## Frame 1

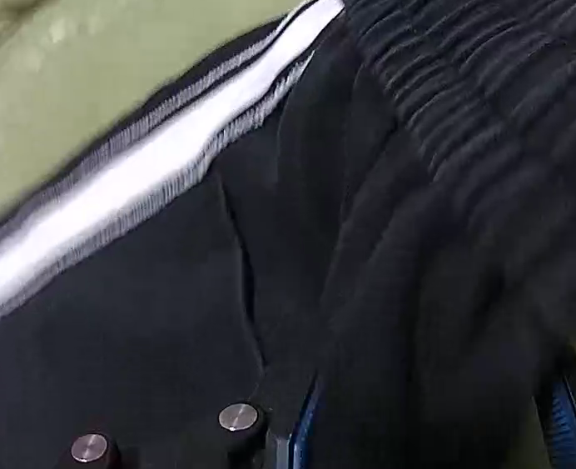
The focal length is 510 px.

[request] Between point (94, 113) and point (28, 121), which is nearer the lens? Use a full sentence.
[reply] From the camera's viewpoint, the closer of point (28, 121) and point (94, 113) is point (94, 113).
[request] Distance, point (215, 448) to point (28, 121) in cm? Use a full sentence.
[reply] Point (215, 448) and point (28, 121) are 42.5 cm apart.
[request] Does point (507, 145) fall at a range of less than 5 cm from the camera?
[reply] no
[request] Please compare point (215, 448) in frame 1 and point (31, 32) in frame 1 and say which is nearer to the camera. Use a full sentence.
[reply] Of point (215, 448) in frame 1 and point (31, 32) in frame 1, nearest the camera position is point (215, 448) in frame 1.
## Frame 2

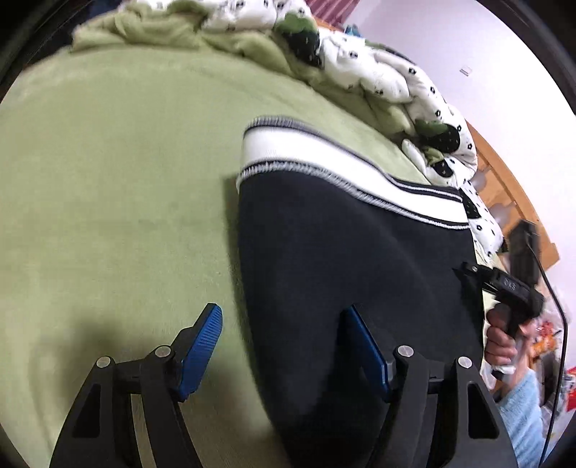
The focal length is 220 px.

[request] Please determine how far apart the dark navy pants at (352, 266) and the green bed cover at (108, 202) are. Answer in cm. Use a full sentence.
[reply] Measured in 3D, the distance from the dark navy pants at (352, 266) to the green bed cover at (108, 202) is 17.0 cm.
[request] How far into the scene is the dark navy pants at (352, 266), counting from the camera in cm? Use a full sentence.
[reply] The photo places the dark navy pants at (352, 266) at a depth of 13.4 cm.
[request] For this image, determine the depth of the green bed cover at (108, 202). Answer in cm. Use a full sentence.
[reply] The depth of the green bed cover at (108, 202) is 11.4 cm.
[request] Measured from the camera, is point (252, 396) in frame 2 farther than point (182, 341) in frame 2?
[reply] yes
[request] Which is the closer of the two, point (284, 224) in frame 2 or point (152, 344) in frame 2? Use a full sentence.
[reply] The nearer to the camera, of point (284, 224) in frame 2 and point (152, 344) in frame 2, is point (152, 344) in frame 2.
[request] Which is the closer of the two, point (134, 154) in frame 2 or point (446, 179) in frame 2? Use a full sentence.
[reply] Of point (134, 154) in frame 2 and point (446, 179) in frame 2, nearest the camera position is point (134, 154) in frame 2.
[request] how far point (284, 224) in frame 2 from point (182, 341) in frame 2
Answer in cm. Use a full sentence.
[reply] As the crow flies, point (284, 224) in frame 2 to point (182, 341) in frame 2 is 8.1 cm.
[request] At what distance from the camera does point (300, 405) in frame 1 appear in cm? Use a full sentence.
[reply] The range from the camera to point (300, 405) in frame 1 is 8.7 cm.
